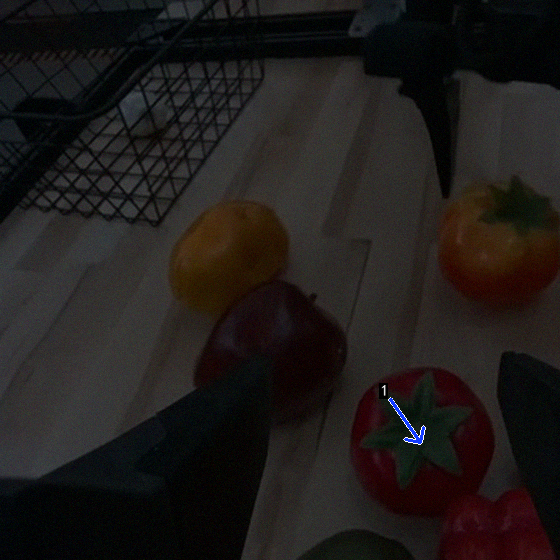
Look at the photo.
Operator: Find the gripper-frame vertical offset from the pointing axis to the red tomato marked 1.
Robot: 84 mm down
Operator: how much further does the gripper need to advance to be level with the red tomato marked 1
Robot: 86 mm
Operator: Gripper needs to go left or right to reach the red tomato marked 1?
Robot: Right
